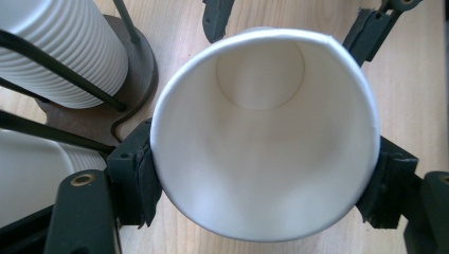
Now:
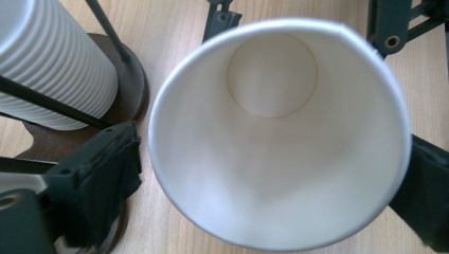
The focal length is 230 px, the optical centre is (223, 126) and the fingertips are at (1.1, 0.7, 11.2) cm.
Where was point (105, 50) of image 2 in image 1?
[117, 31]
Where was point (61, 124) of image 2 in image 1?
[76, 101]
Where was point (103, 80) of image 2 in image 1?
[115, 60]
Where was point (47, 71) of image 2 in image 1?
[67, 47]
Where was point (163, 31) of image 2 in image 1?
[171, 13]
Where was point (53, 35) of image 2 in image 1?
[73, 14]
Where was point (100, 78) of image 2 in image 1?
[112, 58]
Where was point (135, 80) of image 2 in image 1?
[144, 61]
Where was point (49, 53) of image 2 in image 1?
[68, 30]
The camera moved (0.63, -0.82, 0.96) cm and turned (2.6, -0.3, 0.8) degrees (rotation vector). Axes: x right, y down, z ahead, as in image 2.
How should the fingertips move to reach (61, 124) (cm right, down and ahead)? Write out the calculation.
In image 1: (76, 101)
Lens distortion: small
Without the rotation = (76, 101) rotated by (-2.6, 0.3, -0.8) degrees = (78, 114)
Disparity in x = 78 - 61 = 17 px
Pixels from centre = 78 - 223 = -145 px
Depth = (focal length × move right - pixels from centre × move ahead) / disparity = (230 × 0.63 - (-145) × 0.96) / 17 = (144.9 - (-139.2)) / 17 = 284.1 / 17 = 16.7 cm
Right of the camera = (x - centre x) × depth / focal length = (61 - 223) × 16.7 / 230 = -11.8 cm
Down from the camera = (y - centre y) × depth / focal length = (124 - 126) × 16.7 / 230 = -0.1 cm
From the fingertips = (right, down, depth) - fingertips = (-11.8, -0.1, 16.7) - (1.1, 0.7, 11.2) = (-12.9, -0.8, 5.5) cm
If I closed now, would that point be between the fingertips? no
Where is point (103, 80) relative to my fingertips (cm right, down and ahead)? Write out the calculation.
In image 1: (115, 60)
Lens distortion: small
Without the rotation = (115, 60) rotated by (-2.6, 0.3, -0.8) degrees = (117, 73)
Disparity in x = 117 - 103 = 14 px
Pixels from centre = 117 - 223 = -106 px
Depth = (focal length × move right - pixels from centre × move ahead) / disparity = (230 × 0.63 - (-106) × 0.96) / 14 = (144.9 - (-101.76)) / 14 = 246.66 / 14 = 17.6 cm
Right of the camera = (x - centre x) × depth / focal length = (103 - 223) × 17.6 / 230 = -9.2 cm
Down from the camera = (y - centre y) × depth / focal length = (80 - 126) × 17.6 / 230 = -3.5 cm
From the fingertips = (right, down, depth) - fingertips = (-9.2, -3.5, 17.6) - (1.1, 0.7, 11.2) = (-10.3, -4.2, 6.4) cm
If I closed now, would that point be between the fingertips? no
